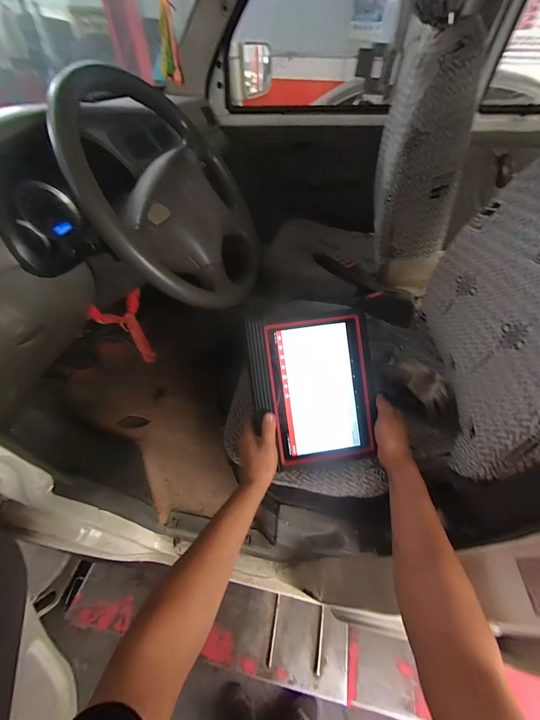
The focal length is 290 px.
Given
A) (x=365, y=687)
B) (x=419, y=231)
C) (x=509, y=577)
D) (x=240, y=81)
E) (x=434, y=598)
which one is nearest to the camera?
(x=434, y=598)

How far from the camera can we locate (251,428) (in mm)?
501

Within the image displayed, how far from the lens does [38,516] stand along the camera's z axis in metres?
0.621

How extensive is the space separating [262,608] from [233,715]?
12.94 inches

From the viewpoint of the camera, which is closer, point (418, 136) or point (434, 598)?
point (434, 598)

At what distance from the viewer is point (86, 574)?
3.376 feet

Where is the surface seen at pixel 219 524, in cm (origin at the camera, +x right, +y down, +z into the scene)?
(-7.0, 22.6, 39.2)

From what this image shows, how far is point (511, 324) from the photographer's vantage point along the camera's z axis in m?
0.458

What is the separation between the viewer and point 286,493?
61.1 cm

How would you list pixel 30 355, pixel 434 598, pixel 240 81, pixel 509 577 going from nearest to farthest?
pixel 434 598, pixel 509 577, pixel 30 355, pixel 240 81

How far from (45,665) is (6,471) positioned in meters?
0.358

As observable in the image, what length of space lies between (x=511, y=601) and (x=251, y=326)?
1.646ft

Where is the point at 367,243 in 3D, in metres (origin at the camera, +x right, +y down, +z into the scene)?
(0.380, -0.456, 1.118)

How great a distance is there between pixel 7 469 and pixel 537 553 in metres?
0.849

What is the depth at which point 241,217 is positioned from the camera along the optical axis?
1.966 feet

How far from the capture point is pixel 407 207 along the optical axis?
722 millimetres

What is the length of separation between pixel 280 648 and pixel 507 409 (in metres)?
1.067

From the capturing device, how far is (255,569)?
75.1cm

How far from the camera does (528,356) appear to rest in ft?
1.307

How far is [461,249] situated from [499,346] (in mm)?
254

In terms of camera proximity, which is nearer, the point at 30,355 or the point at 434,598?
the point at 434,598

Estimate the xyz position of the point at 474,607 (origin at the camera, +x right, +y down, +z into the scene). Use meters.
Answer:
(0.232, 0.279, 0.323)

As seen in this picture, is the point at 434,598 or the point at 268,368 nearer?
the point at 434,598
